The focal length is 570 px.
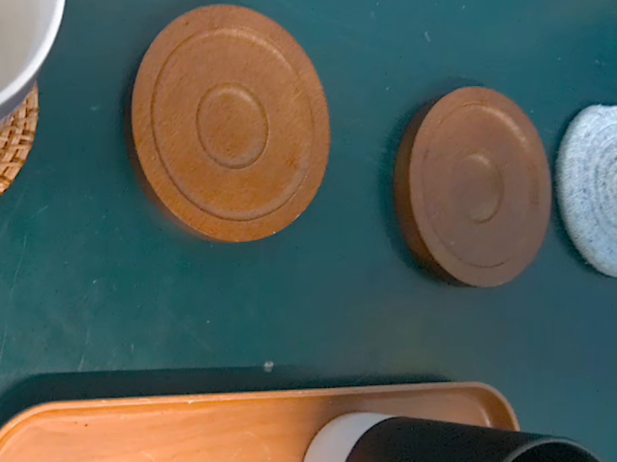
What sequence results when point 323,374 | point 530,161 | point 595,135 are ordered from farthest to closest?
point 595,135 → point 530,161 → point 323,374

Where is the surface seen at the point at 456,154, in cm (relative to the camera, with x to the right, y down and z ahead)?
(7.5, -3.9, 36.7)

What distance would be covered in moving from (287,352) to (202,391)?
51 mm

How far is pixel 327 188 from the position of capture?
0.325 metres

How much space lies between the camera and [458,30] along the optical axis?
38.8cm

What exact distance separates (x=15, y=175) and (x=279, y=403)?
0.551 feet

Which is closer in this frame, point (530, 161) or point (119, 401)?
point (119, 401)

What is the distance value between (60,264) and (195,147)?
0.084 m

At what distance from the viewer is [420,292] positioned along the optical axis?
0.360m

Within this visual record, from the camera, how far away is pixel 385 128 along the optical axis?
35.1 centimetres

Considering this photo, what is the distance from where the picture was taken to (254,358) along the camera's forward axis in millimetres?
291

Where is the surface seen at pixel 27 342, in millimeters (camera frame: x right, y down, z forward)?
(-119, 46, 222)

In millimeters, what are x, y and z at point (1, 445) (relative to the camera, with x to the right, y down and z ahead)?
(-126, 85, 209)

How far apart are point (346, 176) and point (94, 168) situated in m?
0.142

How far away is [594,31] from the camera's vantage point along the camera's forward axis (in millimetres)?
460

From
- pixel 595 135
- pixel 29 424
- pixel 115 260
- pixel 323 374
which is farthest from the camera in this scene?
pixel 595 135

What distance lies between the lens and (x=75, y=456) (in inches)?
9.06

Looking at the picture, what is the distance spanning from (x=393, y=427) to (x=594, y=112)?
0.262 m

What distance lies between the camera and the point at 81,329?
0.238 meters

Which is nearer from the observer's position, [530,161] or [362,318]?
[362,318]

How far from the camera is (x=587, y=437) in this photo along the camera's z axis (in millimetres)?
436

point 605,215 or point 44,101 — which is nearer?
point 44,101

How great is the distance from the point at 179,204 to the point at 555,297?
26.6 cm
